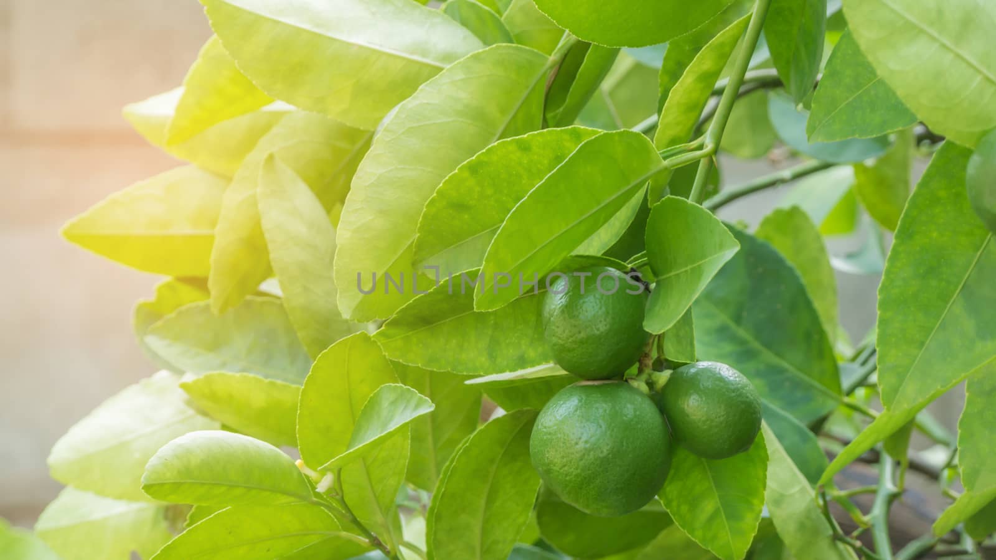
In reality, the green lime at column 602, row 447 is 1.6 inches wide.
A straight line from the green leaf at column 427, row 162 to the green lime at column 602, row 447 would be 4.3 inches long.
